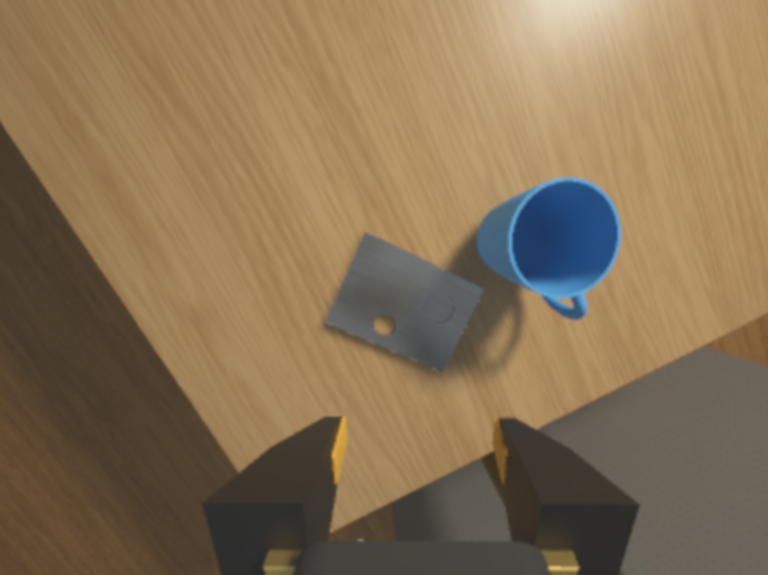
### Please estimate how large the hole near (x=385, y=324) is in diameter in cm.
Approx. 2.0 cm.

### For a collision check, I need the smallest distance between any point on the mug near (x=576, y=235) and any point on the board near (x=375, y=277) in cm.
Approx. 1.9 cm.

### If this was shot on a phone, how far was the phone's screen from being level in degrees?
Approx. 7°.

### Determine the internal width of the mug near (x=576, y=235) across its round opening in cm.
Approx. 7.7 cm.

